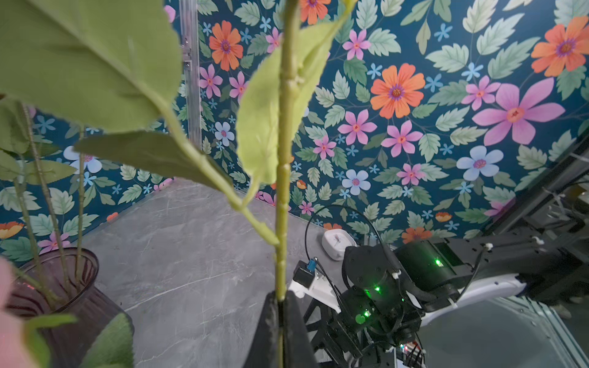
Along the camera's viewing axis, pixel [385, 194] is 66.6 cm out.
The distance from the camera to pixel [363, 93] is 55.4 cm.
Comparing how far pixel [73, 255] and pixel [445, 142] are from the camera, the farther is pixel [445, 142].
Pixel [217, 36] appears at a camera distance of 63.2 cm.
